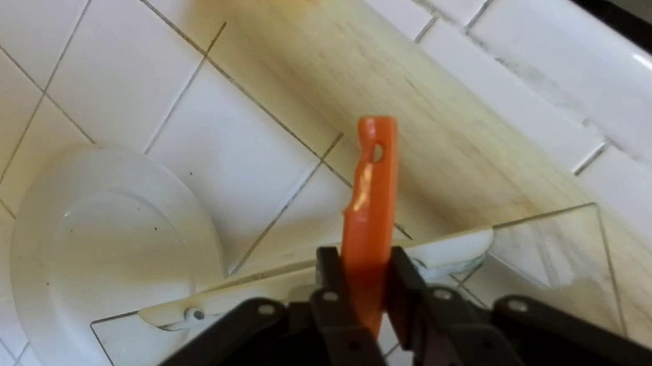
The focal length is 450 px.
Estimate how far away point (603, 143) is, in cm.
23.0
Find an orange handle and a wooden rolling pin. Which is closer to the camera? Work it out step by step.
Orange handle: at (372, 177), depth ≈ 15.7 cm
Wooden rolling pin: at (438, 122), depth ≈ 20.5 cm
Compare the depths: 15.7 < 20.5
Answer: orange handle
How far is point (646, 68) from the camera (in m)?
0.22
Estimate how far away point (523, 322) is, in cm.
11.4
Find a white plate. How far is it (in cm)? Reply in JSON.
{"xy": [32, 287], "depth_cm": 37.9}
